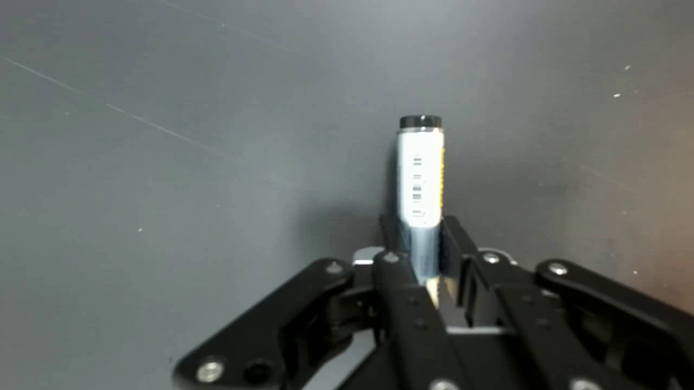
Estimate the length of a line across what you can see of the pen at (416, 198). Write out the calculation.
Actual size: about 1.9 cm
Endpoints: (396, 198), (442, 200)
Apparent size = sqrt((442 - 396)^2 + (200 - 198)^2) = 46 px
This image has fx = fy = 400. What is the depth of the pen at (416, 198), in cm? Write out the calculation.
Distance from the camera = focal length * actual size / apparent size = 400 * 1.9 / 46 = 16.5 cm
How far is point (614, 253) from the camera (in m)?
0.192
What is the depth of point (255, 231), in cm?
20.3
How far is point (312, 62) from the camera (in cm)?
19.3
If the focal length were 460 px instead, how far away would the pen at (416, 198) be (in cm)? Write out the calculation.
Distance from the camera = focal length * actual size / apparent size = 460 * 1.9 / 46 = 19.0 cm
